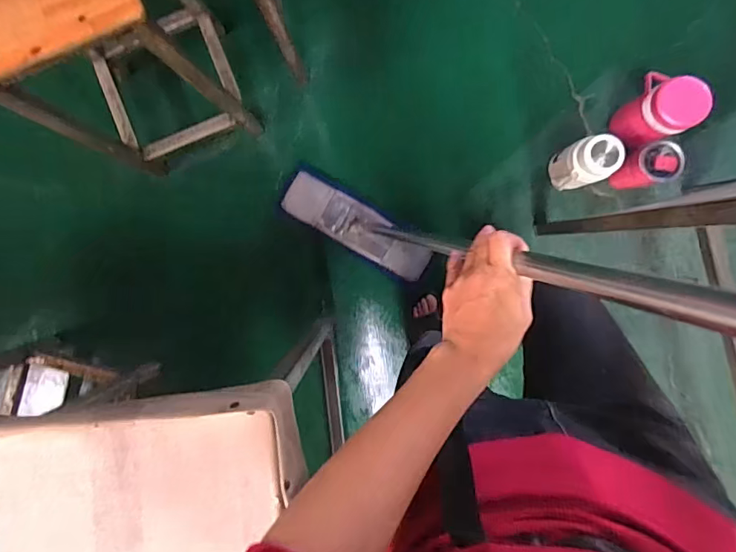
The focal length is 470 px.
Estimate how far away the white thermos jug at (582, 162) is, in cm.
109.1
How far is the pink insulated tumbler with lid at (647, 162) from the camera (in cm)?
109.5
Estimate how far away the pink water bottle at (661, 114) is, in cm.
106.6
